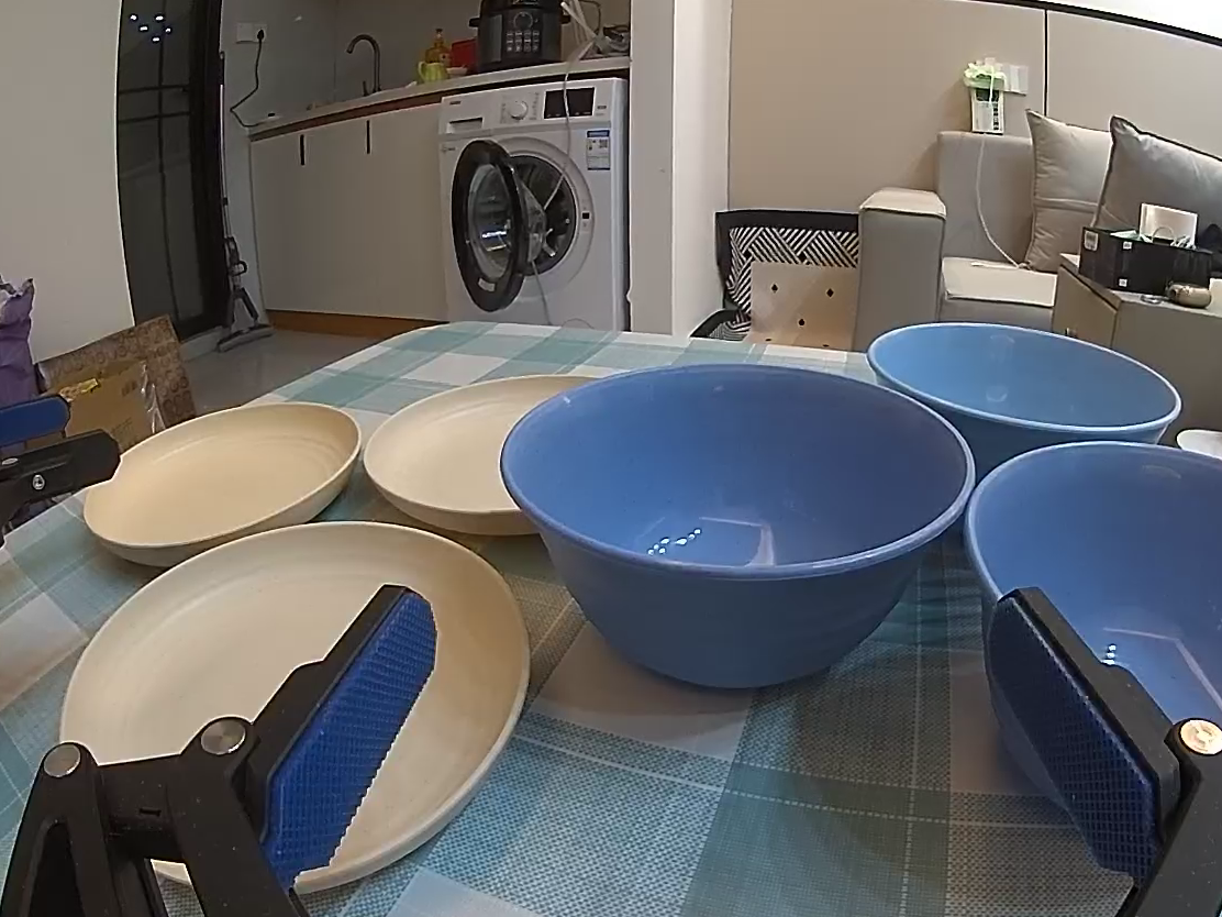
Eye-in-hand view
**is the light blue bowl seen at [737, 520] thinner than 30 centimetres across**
yes

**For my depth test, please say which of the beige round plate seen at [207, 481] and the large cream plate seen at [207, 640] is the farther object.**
beige round plate

